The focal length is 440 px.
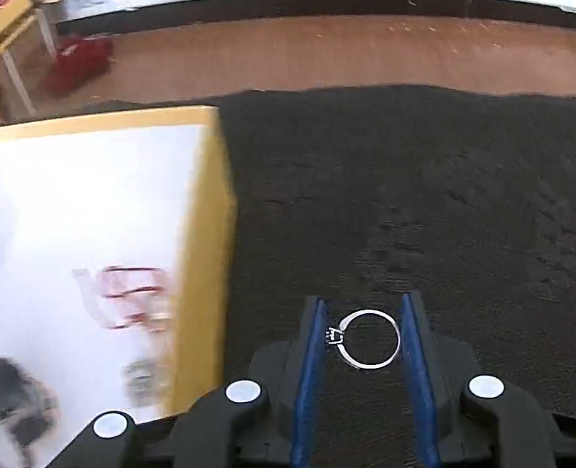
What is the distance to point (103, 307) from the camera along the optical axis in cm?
33.5

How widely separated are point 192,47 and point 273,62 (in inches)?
12.81

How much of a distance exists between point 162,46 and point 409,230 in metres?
1.374

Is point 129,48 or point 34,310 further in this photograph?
point 129,48

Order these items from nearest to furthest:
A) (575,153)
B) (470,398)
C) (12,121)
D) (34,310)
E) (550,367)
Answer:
(470,398)
(550,367)
(34,310)
(575,153)
(12,121)

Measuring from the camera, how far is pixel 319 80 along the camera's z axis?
1.242 meters

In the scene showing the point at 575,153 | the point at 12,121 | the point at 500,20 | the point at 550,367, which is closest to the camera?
the point at 550,367

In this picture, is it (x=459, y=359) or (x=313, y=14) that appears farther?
(x=313, y=14)

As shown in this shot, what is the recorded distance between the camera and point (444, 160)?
16.21 inches

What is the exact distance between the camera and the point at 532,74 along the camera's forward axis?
1.240 m

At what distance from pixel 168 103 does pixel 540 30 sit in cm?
162.6

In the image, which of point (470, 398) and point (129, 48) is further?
point (129, 48)

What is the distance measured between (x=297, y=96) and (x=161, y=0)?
127.5 centimetres

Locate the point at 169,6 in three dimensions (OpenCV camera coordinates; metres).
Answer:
(-0.474, -0.832, 1.435)

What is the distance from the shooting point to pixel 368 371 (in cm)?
29.7

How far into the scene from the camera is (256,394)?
3.25 inches

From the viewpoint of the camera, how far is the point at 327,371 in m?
0.300

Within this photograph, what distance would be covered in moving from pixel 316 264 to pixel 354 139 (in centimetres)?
15.4

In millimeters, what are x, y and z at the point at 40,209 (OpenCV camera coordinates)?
(-258, -19, 398)

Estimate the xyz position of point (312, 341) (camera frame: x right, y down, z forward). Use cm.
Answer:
(0.5, 2.6, 10.4)

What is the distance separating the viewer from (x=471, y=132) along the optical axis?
0.435 meters

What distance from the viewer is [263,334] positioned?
1.054 ft

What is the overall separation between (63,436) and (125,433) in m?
0.271
